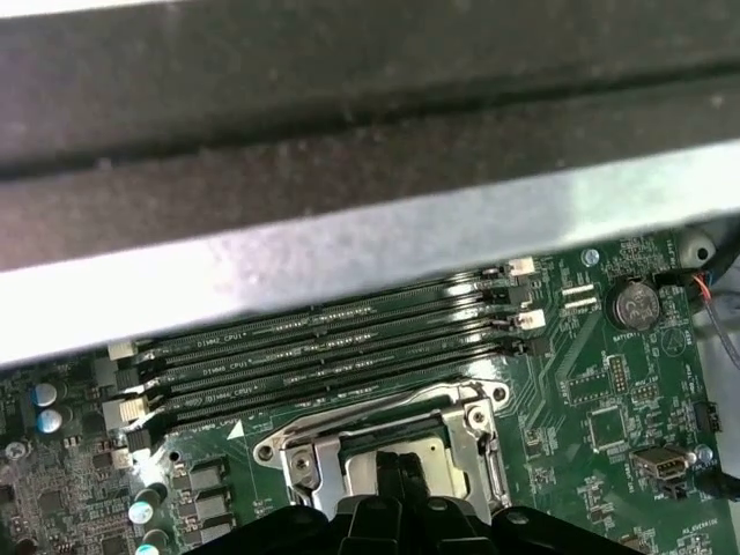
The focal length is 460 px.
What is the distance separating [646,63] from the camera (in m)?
0.031

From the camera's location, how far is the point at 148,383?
0.156 m

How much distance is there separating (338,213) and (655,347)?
215 millimetres

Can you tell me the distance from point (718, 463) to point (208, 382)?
222mm

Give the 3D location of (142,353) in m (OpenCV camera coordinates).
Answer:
(-0.079, 0.025, 0.158)

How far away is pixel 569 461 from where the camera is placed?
0.191 meters

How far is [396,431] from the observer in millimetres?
176

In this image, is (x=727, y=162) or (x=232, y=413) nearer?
(x=727, y=162)

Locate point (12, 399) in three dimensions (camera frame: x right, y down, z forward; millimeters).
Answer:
(-126, 41, 159)

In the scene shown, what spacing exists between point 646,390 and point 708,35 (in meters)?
0.203

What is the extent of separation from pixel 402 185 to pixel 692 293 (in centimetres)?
23.7

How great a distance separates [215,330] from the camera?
17.0 centimetres

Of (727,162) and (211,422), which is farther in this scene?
(211,422)

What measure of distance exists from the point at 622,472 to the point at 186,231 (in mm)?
222

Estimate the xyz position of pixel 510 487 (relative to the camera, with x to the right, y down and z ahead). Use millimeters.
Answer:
(57, 84, 186)

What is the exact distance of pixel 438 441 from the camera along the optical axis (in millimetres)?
175

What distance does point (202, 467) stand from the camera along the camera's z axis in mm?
164

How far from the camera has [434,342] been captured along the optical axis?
0.181 m

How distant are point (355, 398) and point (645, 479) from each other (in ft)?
0.436

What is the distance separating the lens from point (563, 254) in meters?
0.193

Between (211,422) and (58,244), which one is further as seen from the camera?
(211,422)

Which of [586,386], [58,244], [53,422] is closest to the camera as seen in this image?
[58,244]

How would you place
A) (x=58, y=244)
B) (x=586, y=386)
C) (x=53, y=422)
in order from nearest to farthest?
(x=58, y=244) → (x=53, y=422) → (x=586, y=386)
